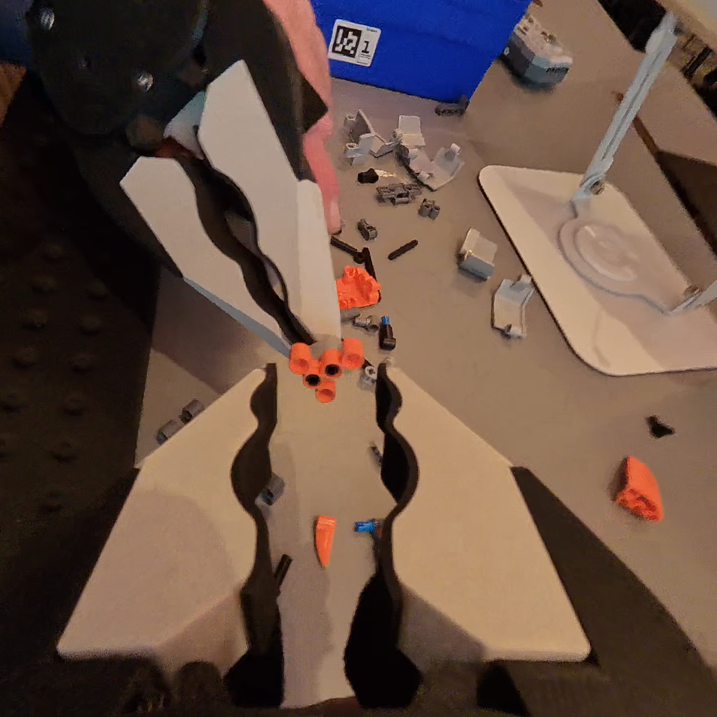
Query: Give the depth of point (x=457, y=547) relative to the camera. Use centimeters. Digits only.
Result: 7.5
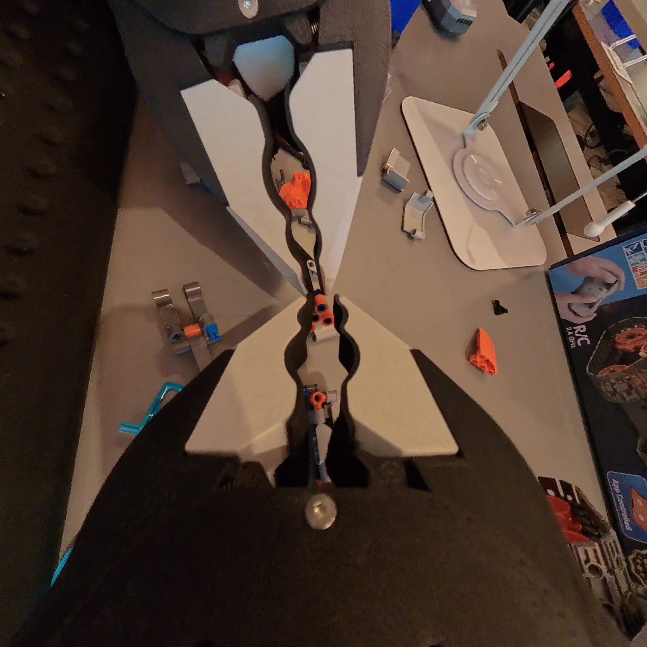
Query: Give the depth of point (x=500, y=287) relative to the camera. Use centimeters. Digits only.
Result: 29.3
